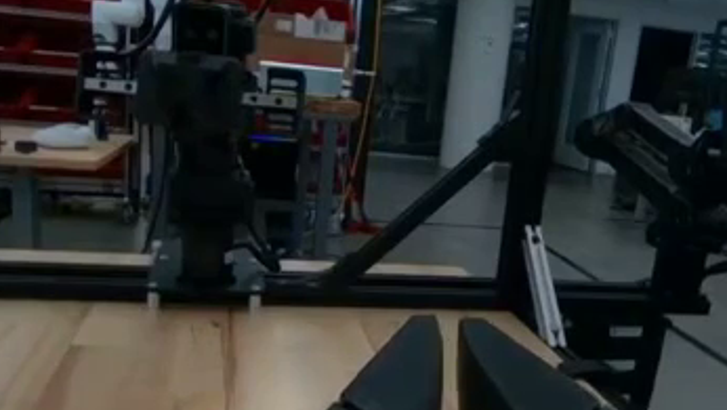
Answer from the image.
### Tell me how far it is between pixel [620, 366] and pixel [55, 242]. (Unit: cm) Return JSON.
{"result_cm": 286.4}

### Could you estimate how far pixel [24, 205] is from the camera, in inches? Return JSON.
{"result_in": 99.6}

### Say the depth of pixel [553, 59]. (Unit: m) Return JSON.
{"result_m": 0.753}

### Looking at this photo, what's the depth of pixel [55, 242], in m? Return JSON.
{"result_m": 3.128}

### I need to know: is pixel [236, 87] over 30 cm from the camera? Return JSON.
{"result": true}

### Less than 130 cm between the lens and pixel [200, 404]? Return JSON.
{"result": true}

